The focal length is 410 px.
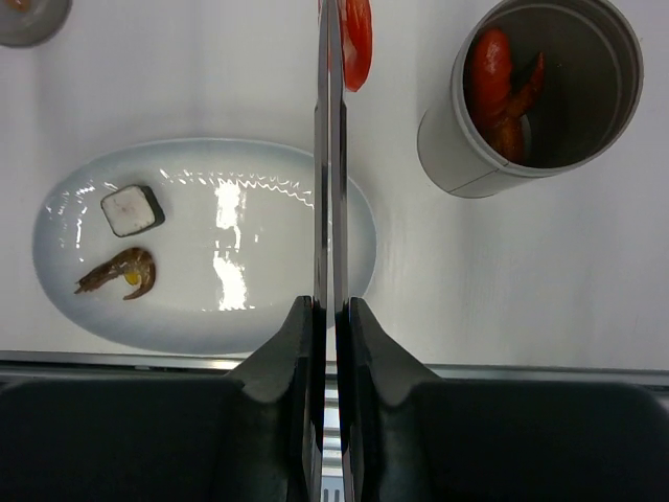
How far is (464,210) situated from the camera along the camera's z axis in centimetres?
38.5

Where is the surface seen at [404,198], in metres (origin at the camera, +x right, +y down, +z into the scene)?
(0.062, -0.054, 0.388)

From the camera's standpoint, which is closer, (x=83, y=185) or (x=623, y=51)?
(x=623, y=51)

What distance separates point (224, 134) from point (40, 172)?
190mm

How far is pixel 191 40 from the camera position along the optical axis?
39.1 centimetres

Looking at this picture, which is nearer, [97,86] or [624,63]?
[624,63]

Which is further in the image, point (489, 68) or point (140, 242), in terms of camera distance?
point (140, 242)

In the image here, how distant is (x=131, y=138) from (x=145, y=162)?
0.042 meters

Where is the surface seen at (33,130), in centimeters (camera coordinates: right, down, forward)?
(-30.2, -12.4, 40.1)

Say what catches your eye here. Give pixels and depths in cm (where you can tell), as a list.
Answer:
- open lunch box (450, 147): 28.7 cm
- red sausage (356, 42)

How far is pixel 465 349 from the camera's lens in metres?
0.391

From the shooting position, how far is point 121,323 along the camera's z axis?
1.255 ft

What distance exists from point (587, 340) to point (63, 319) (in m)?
0.515

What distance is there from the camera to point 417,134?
1.263 ft

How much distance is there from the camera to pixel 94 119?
0.398m

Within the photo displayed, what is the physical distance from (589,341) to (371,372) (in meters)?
0.385

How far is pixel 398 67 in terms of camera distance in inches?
15.06

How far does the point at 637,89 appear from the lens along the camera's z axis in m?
0.228
